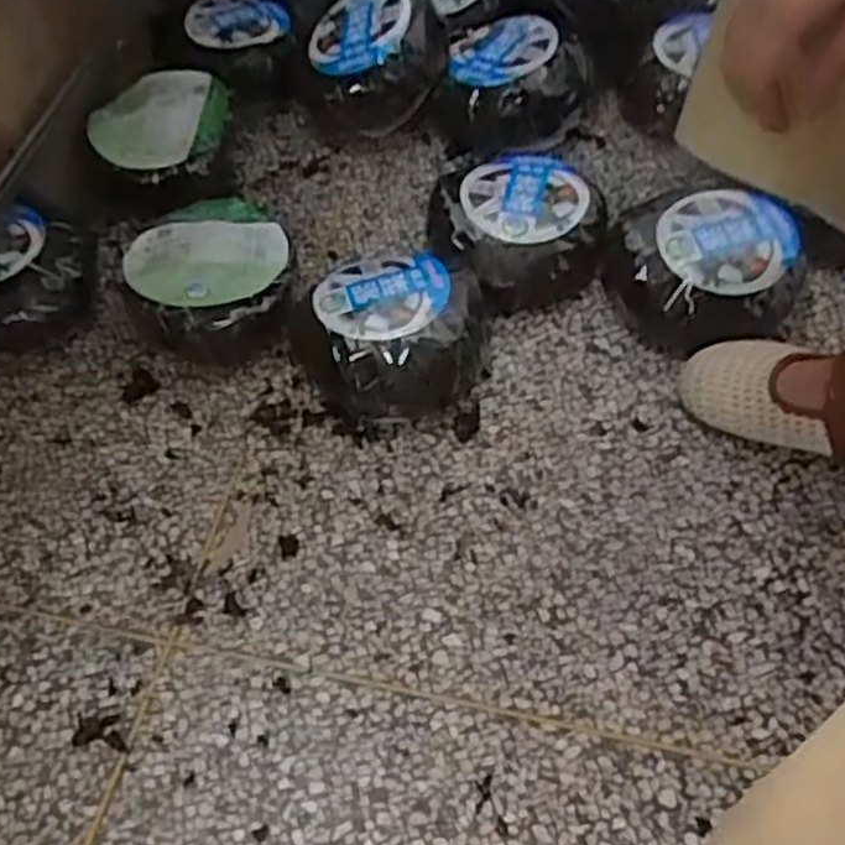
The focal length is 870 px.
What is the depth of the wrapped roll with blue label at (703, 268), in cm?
81.3
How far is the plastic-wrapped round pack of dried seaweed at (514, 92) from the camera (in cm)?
97.0
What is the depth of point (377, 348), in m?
0.748
